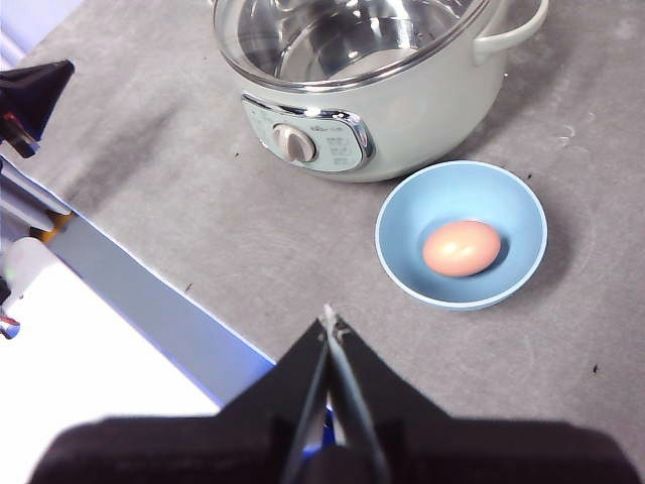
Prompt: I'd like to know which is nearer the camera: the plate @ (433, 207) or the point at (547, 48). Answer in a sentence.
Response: In this photo, of the plate @ (433, 207) and the point at (547, 48), the one closer to the camera is the plate @ (433, 207).

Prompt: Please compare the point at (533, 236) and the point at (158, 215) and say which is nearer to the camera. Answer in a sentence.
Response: Of the point at (533, 236) and the point at (158, 215), the shallower in depth is the point at (533, 236).

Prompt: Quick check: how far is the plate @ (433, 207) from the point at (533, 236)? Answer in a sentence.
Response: The straight-line distance between the plate @ (433, 207) and the point at (533, 236) is 82 mm.

